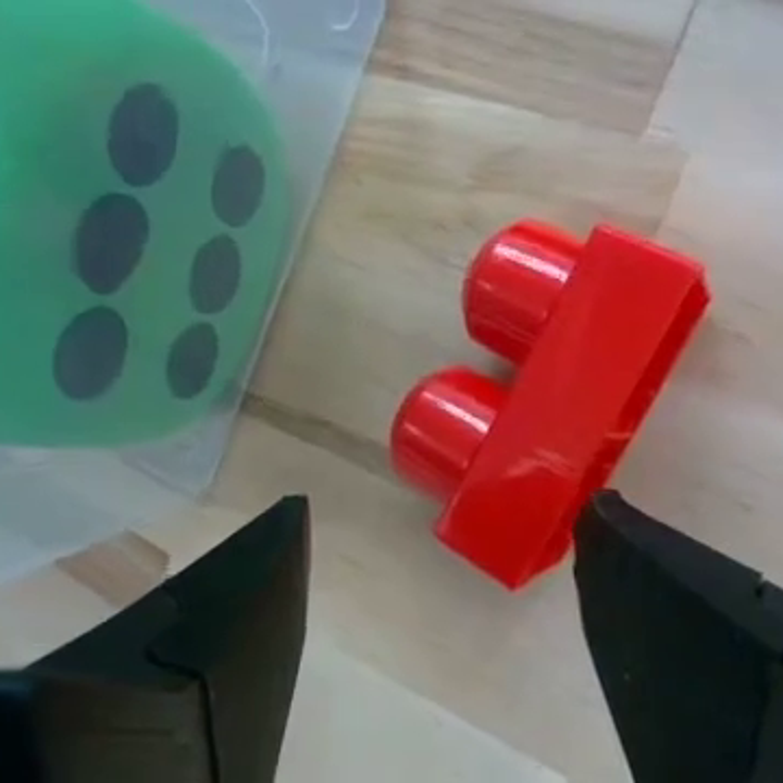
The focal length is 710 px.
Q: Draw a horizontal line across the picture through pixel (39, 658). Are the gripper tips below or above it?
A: above
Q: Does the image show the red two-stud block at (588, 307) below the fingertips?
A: no
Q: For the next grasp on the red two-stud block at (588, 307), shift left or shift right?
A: right
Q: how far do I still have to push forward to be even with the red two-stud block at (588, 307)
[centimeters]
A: 2.0
